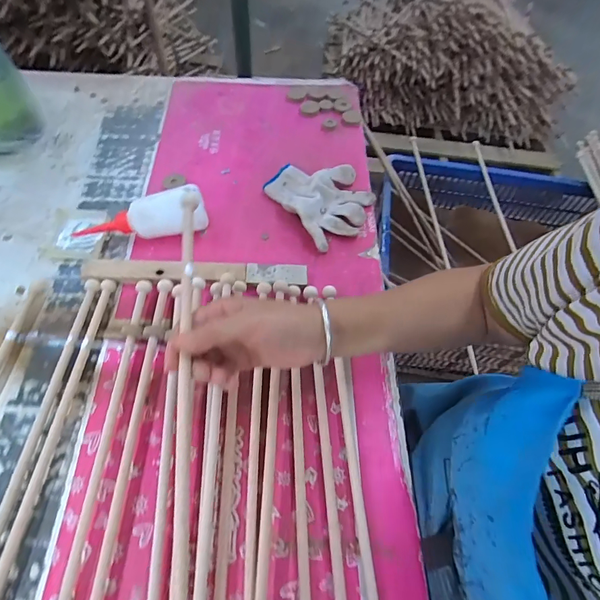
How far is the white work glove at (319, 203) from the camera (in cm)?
59.2
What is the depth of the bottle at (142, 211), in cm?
53.2
